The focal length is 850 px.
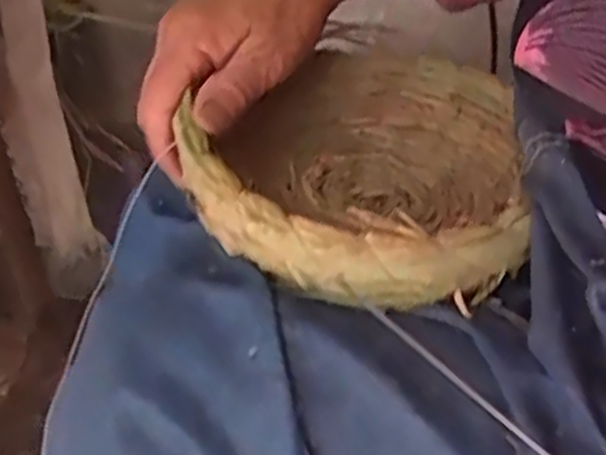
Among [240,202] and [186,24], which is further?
[186,24]

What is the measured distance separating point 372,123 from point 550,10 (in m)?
0.165

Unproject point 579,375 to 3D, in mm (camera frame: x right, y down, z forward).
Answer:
(99, 53, 304)

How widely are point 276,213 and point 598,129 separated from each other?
13.1cm

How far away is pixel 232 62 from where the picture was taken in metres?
0.395

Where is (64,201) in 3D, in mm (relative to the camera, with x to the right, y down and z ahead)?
(-222, -24, 789)

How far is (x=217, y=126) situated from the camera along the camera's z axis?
383 mm

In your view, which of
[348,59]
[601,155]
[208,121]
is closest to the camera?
[601,155]

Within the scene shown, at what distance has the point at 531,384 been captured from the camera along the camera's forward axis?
12.32 inches

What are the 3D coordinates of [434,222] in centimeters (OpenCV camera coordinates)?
(6.3, -0.2, 40.8)

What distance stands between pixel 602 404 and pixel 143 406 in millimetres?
171

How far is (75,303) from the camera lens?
0.835 m

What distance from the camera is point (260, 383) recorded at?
1.085 ft

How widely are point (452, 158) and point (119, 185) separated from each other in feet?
1.951

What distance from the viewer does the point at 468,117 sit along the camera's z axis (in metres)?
0.449

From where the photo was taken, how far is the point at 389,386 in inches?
12.36

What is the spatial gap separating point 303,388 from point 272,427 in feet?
0.061

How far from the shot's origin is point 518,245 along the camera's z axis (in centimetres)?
34.1

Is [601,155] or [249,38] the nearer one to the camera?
[601,155]

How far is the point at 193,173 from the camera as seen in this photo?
0.356m

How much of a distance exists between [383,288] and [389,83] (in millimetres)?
168

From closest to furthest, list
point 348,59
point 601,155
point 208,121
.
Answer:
1. point 601,155
2. point 208,121
3. point 348,59
